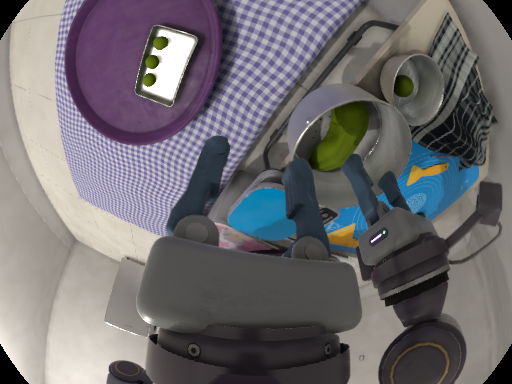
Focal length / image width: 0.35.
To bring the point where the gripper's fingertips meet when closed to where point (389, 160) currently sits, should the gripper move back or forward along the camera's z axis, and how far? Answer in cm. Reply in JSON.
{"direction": "forward", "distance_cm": 8.0}

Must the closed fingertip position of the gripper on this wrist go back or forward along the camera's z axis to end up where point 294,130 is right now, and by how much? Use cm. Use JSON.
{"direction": "forward", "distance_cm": 6.6}

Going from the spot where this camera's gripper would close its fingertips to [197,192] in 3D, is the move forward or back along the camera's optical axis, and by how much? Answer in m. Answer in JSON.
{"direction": "back", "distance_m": 0.042}

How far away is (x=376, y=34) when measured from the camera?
10.49 inches

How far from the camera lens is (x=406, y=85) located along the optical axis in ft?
0.440

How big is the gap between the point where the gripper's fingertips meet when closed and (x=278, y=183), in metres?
0.156

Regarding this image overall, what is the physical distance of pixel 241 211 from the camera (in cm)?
29.6

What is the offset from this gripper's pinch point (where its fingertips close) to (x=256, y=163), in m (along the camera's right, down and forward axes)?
(0.000, -0.079, 0.505)

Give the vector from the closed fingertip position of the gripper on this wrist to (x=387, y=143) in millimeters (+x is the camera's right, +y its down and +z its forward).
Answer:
(187, -48, 82)

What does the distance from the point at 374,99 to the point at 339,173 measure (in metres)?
0.164

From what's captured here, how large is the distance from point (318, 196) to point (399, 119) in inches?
5.80

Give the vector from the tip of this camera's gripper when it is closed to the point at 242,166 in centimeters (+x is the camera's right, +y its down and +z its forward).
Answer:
(-5.0, -7.0, 51.8)

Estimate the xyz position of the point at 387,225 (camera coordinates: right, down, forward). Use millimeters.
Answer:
(91, 23, 100)

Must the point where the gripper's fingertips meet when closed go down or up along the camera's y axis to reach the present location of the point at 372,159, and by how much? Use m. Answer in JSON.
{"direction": "up", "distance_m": 0.030}

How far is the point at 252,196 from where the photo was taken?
26.7 centimetres

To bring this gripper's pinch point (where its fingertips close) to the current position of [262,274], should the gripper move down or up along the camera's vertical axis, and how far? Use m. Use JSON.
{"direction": "down", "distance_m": 0.044}

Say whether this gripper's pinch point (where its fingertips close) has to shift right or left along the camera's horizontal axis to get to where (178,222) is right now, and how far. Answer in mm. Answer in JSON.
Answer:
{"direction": "left", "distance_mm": 32}

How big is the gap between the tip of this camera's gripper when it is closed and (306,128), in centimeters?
6.6

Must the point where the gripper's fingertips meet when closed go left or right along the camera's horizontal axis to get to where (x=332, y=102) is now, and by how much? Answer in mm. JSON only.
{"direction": "right", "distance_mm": 70}

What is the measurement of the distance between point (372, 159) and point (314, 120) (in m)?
0.161
